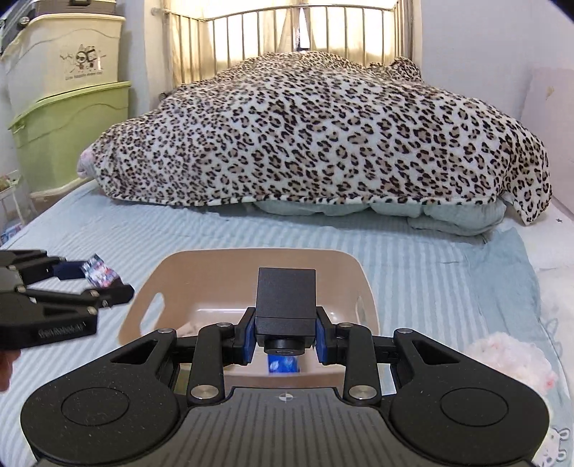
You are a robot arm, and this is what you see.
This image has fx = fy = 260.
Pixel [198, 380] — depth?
2.5 in
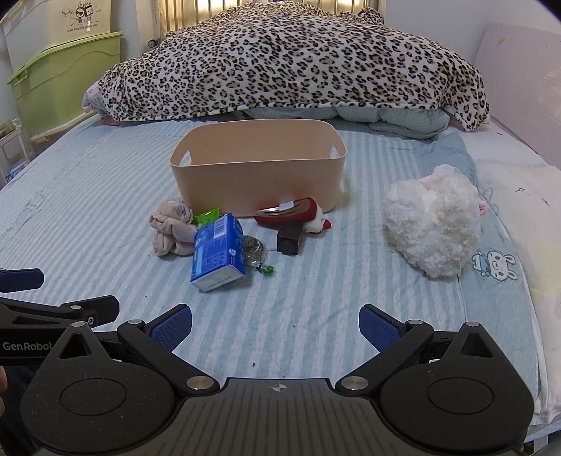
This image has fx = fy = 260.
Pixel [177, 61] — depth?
28.4 in
